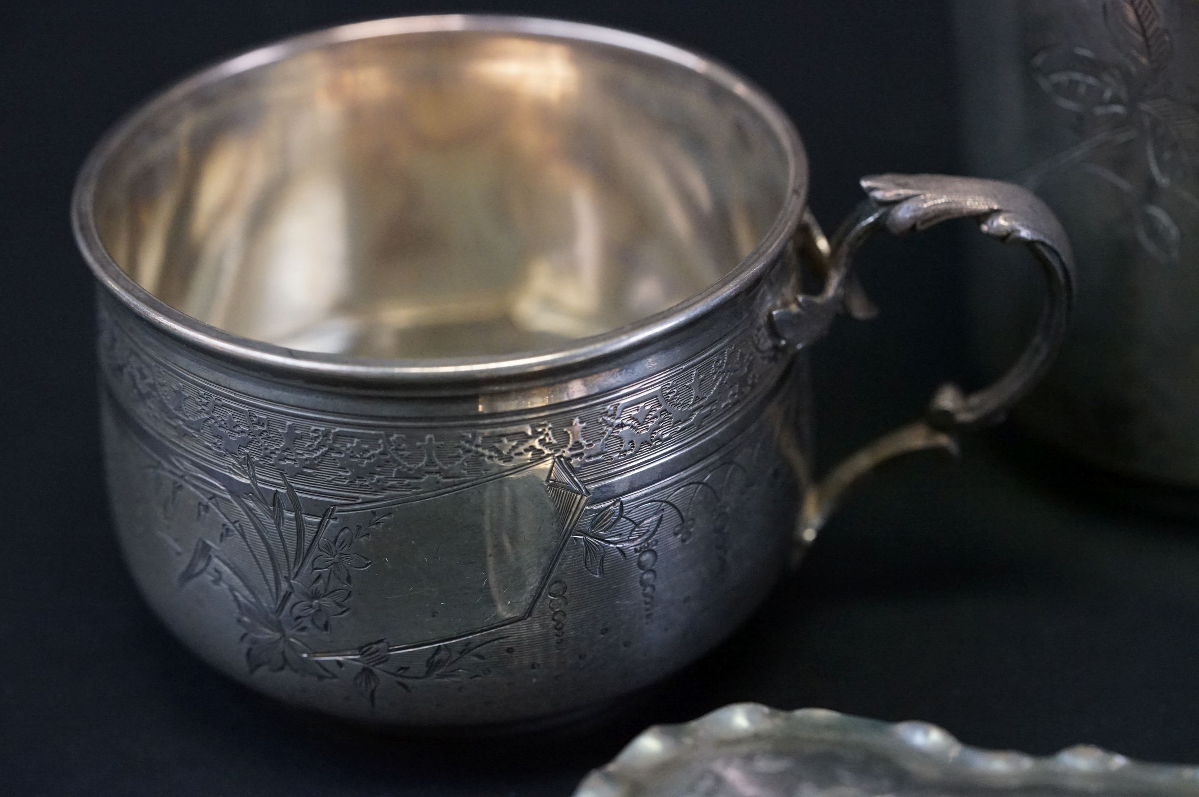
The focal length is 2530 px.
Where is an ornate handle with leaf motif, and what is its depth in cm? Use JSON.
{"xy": [843, 289], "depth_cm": 27.5}
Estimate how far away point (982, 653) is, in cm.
29.3
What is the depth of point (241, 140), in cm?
32.3
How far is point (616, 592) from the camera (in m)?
0.262
